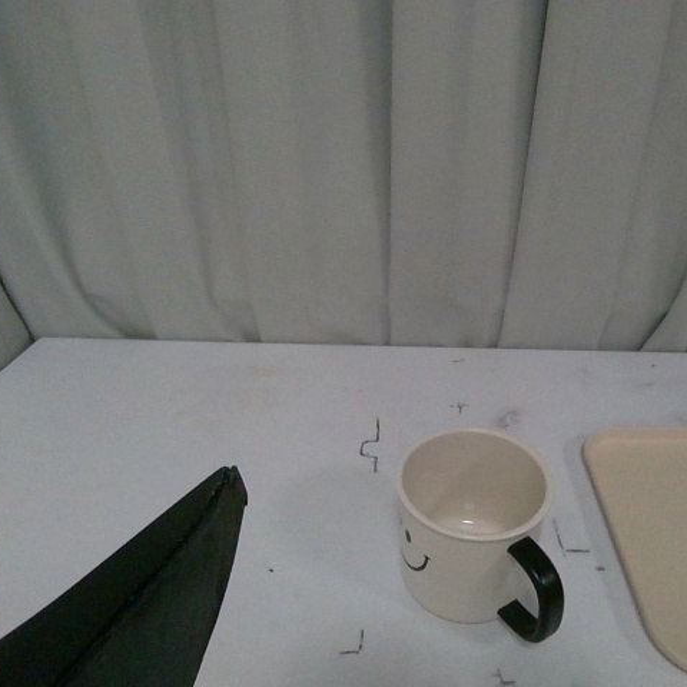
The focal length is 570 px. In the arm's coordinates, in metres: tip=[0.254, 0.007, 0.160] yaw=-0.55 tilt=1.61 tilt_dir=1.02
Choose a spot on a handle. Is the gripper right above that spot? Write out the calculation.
Handle: pixel (533, 629)
Where the gripper would land: below the image
Gap right in the image ≈ 0.068 m
Gap up in the image ≈ 0.133 m
Image right, in the arm's axes = (cos(yaw), sin(yaw)) = (cos(-0.55), sin(-0.55)) = (0.853, -0.523)
Image up, in the arm's axes = (-sin(yaw), cos(yaw)) = (0.523, 0.853)
Move = gap right × image right + gap up × image up = 0.068 × (0.853, -0.523) + 0.133 × (0.523, 0.853) = (0.128, 0.078) m
New position = tip + move = (0.254, 0.007) + (0.128, 0.078) = (0.382, 0.085) m
Length of the move = √(0.128² + 0.078²) = 0.150 m
Lined up (within 0.02 m)? 0.150 ≥ 0.02, so no
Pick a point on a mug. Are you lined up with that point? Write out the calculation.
Mug: pixel (473, 487)
Where the gripper would land: below the image
Gap right in the image ≈ 0.042 m
Gap up in the image ≈ 0.230 m
Image right, in the arm's axes = (cos(yaw), sin(yaw)) = (cos(-0.55), sin(-0.55)) = (0.853, -0.523)
Image up, in the arm's axes = (-sin(yaw), cos(yaw)) = (0.523, 0.853)
Move = gap right × image right + gap up × image up = 0.042 × (0.853, -0.523) + 0.230 × (0.523, 0.853) = (0.156, 0.174) m
New position = tip + move = (0.254, 0.007) + (0.156, 0.174) = (0.410, 0.181) m
Length of the move = √(0.156² + 0.174²) = 0.234 m
Lined up (within 0.02 m)? 0.234 ≥ 0.02, so no
